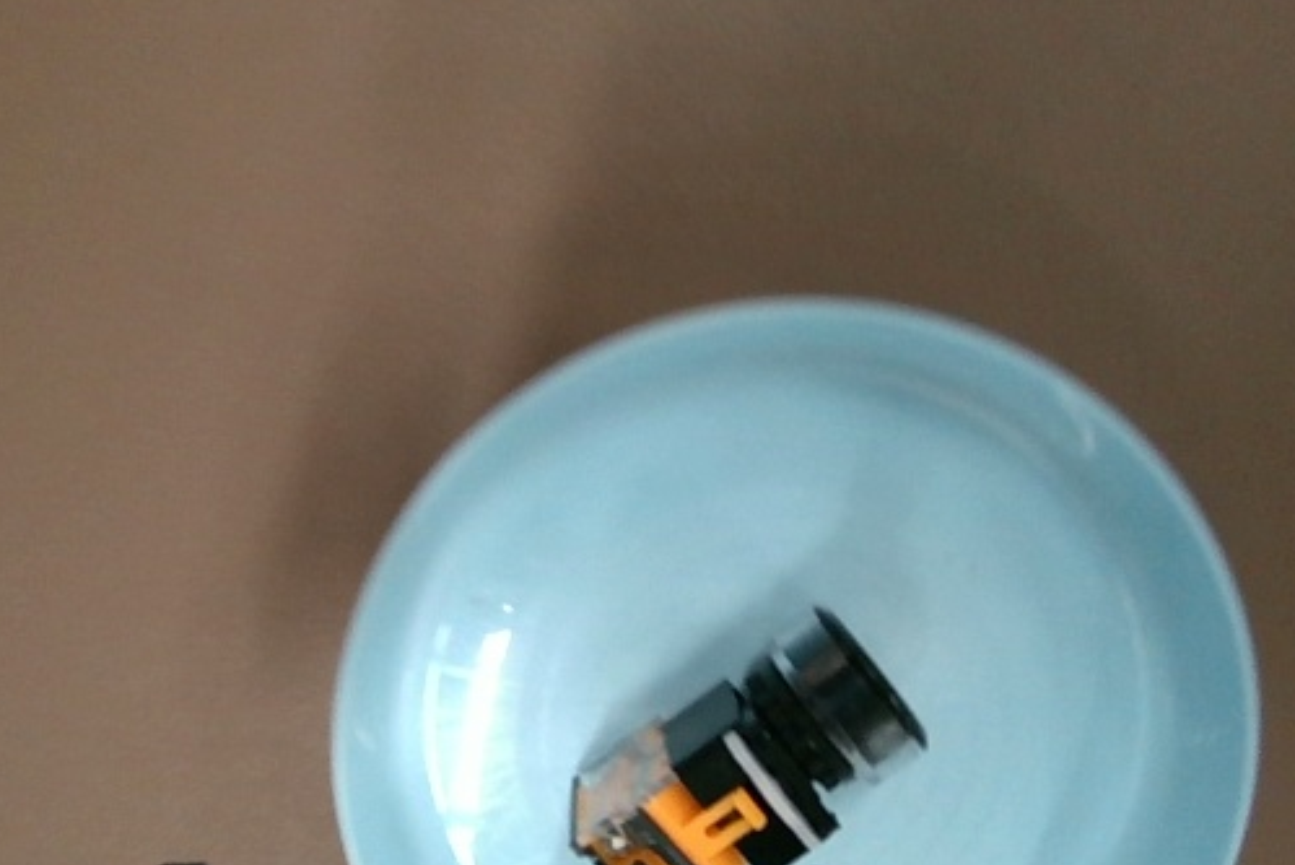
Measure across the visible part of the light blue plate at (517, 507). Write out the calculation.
Physical span ≈ 18.6 cm
Edges: (344, 837), (1236, 596)
Apparent span = √((1236 - 344)² + (837 - 596)²) = 924 px
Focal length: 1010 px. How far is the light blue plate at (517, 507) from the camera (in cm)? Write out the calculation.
Distance = focal length · physical span / apparent span = 1010 · 18.6 / 924 = 20.3 cm
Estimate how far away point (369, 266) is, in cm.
21.4
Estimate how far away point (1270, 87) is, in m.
0.202
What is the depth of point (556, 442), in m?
0.207
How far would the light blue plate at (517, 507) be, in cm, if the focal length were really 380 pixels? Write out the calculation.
Distance = focal length · physical span / apparent span = 380 · 18.6 / 924 = 7.6 cm
